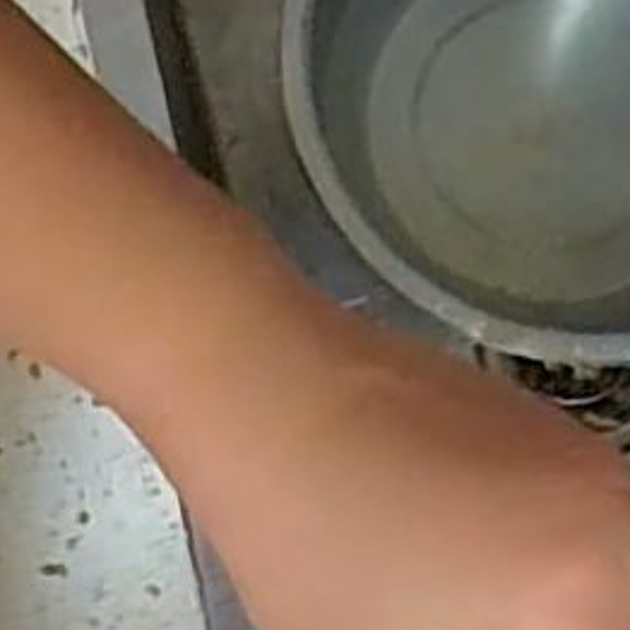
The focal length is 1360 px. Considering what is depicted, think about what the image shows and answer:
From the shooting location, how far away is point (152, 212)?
26.8cm

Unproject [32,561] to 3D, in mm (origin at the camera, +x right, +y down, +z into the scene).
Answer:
(-101, 87, 495)

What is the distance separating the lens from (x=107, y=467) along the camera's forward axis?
1.645ft

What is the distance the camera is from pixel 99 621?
492 millimetres

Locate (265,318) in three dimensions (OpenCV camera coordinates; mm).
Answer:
(-9, 1, 260)

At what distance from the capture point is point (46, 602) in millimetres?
494

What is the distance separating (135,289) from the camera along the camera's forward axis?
0.26 meters

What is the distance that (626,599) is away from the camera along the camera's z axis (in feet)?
0.79

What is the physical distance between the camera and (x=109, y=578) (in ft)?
1.62

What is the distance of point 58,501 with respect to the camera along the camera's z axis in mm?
499

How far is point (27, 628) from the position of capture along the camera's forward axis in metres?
0.49

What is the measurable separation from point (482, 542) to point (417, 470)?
17 mm

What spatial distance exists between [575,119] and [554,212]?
52 millimetres

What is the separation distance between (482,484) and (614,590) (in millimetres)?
29

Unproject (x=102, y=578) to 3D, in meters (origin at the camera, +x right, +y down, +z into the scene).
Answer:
(-0.076, 0.093, 0.495)

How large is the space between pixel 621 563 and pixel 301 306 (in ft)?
0.25
